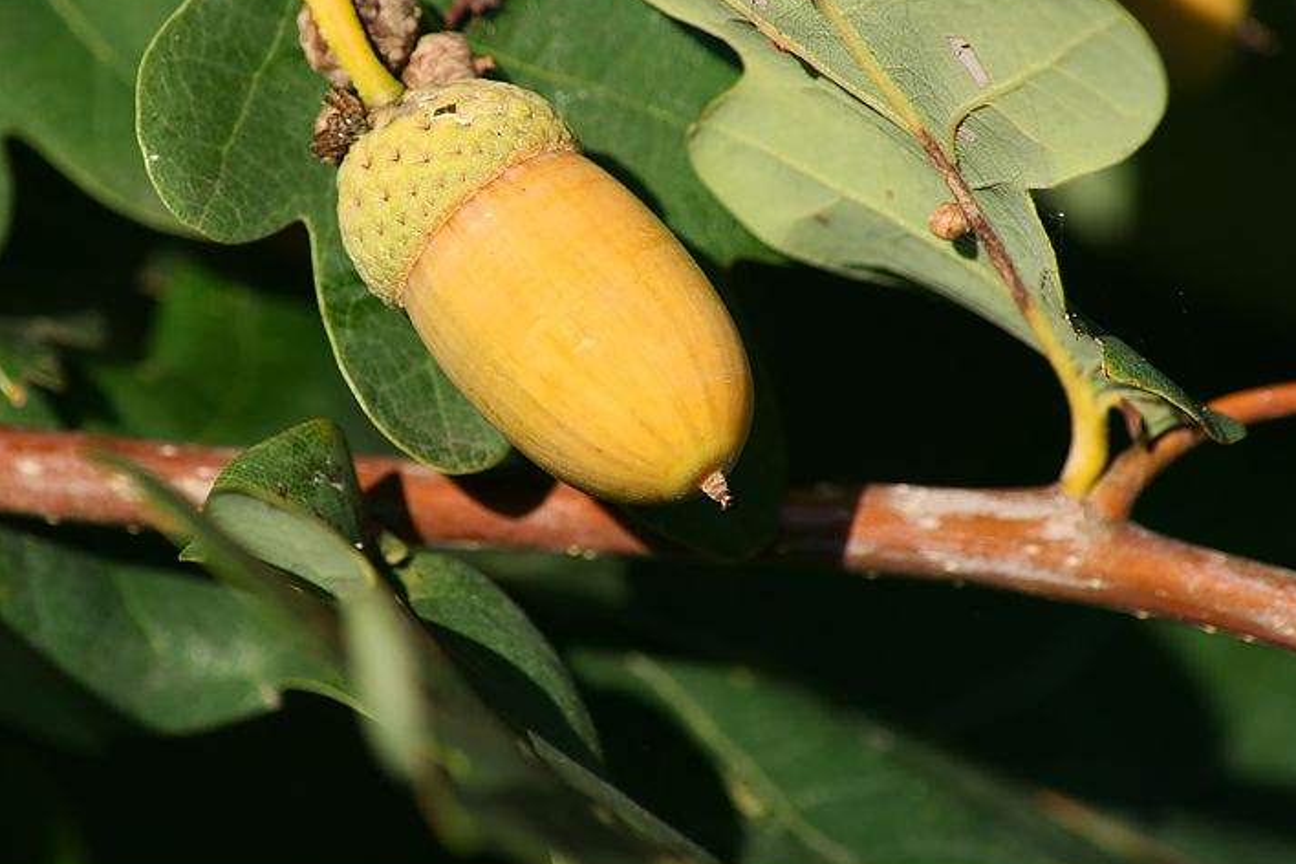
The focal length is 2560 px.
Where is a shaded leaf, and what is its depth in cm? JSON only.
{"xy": [420, 676], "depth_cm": 12.3}
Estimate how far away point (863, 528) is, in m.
0.16
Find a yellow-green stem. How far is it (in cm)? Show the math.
Pixel: (1079, 414)
Endpoints: (1042, 317), (1093, 486)
Apparent size = √((1093 − 1042)² + (486 − 317)²) = 177 px
Physical size ≈ 1.1 cm
Distance = focal length × physical size ÷ apparent size = 2560 × 1.1 ÷ 177 = 15.9 cm
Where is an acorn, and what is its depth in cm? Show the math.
Pixel: (548, 291)
Endpoints: (379, 108), (727, 500)
Apparent size = √((727 − 379)² + (500 − 108)²) = 524 px
Physical size ≈ 2.8 cm
Distance = focal length × physical size ÷ apparent size = 2560 × 2.8 ÷ 524 = 13.7 cm
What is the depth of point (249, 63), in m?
0.16
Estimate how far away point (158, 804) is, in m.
0.21
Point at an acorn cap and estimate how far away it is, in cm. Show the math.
Pixel: (432, 169)
Endpoints: (346, 244), (528, 90)
Apparent size = √((528 − 346)² + (244 − 90)²) = 238 px
Physical size ≈ 1.3 cm
Distance = focal length × physical size ÷ apparent size = 2560 × 1.3 ÷ 238 = 14.0 cm
